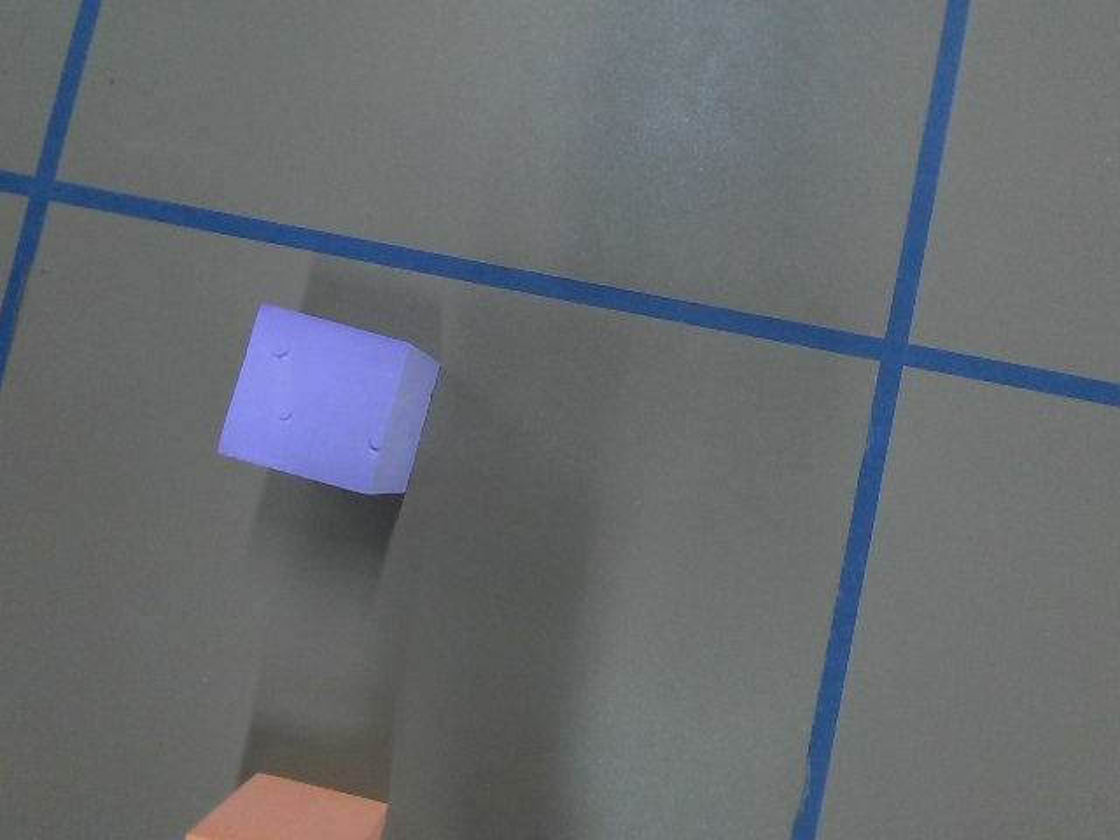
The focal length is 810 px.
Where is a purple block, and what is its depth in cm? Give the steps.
Pixel: (328, 406)
Opposite edges: (309, 477), (351, 328)
Size in pixels = √((351 - 309)² + (477 - 328)²) = 155 px
Real size ≈ 5.9 cm
Depth = focal length · real size / size in pixels = 810 · 5.9 / 155 = 30.8 cm
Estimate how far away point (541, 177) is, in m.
0.37
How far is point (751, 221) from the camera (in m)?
0.37
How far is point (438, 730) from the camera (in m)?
0.36
